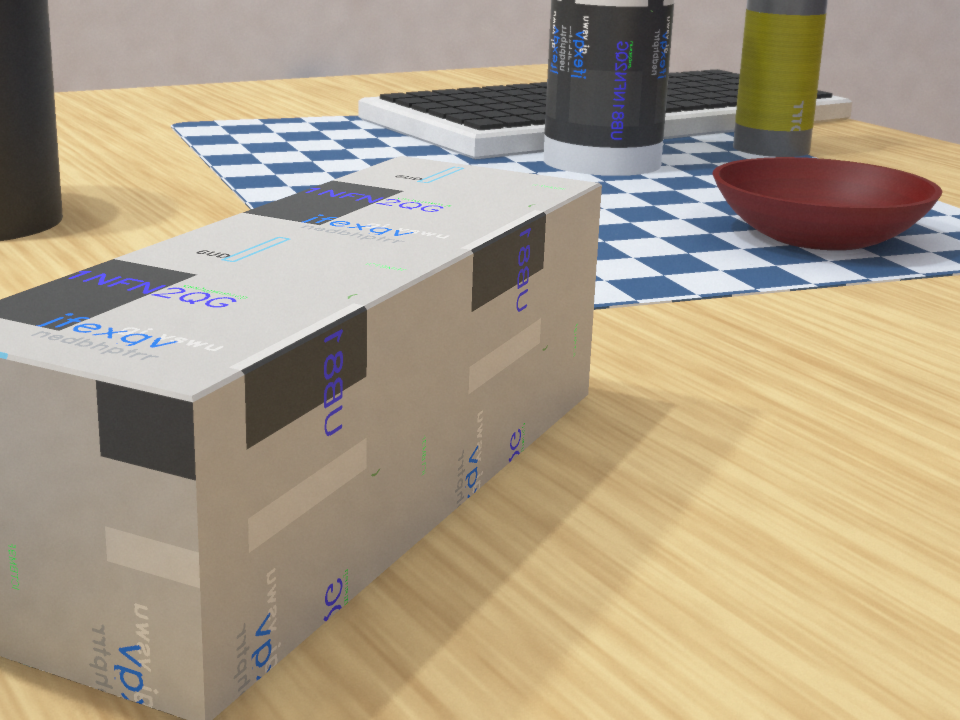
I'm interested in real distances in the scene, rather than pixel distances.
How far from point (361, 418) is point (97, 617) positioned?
70 mm

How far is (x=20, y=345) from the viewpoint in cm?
27.3

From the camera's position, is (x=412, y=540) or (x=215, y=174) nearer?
(x=412, y=540)

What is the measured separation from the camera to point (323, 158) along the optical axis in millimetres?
766

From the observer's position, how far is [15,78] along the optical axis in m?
0.580

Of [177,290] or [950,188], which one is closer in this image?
[177,290]

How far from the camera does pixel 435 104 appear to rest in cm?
84.0

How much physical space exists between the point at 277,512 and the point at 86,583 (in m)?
0.040

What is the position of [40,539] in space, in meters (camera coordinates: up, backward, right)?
(-0.036, -0.279, -0.087)

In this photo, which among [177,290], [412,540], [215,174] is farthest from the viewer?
[215,174]

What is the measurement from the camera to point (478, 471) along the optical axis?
1.237 feet

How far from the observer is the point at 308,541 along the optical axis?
0.980 ft

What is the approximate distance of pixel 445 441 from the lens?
354mm

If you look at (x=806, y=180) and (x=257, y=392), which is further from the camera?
(x=806, y=180)

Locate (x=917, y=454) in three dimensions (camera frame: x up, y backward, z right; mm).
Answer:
(-28, -414, 129)

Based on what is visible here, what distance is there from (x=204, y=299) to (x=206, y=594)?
69 millimetres

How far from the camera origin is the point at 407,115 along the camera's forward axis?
82.7cm

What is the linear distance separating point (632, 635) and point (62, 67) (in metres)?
2.934

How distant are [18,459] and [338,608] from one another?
3.18 inches

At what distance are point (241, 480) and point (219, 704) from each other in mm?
46

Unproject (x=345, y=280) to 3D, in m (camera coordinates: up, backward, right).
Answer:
(0.018, -0.321, -0.031)

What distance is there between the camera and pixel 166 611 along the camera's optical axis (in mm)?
269

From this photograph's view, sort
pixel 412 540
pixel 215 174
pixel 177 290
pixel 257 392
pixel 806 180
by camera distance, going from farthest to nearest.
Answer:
1. pixel 215 174
2. pixel 806 180
3. pixel 412 540
4. pixel 177 290
5. pixel 257 392
